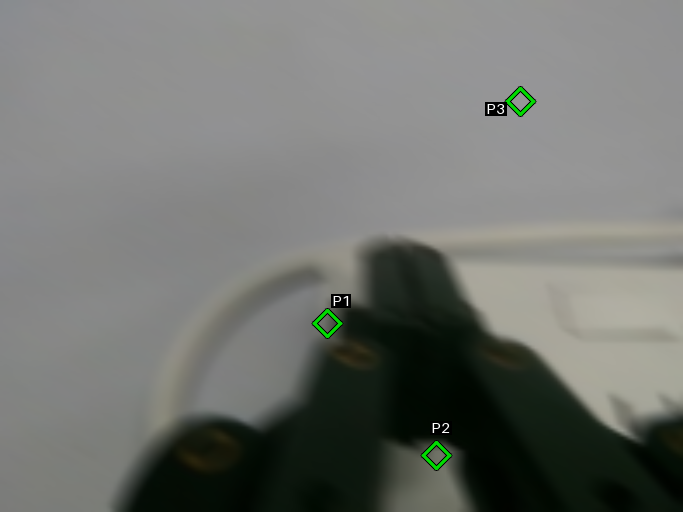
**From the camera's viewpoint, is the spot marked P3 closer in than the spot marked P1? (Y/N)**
N.

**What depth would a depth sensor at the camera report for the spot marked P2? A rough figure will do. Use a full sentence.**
The spot marked P2 appears at a camera distance of 84 mm.

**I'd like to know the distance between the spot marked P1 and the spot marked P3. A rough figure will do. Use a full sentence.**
As the crow flies, the spot marked P1 to the spot marked P3 is 160 mm.

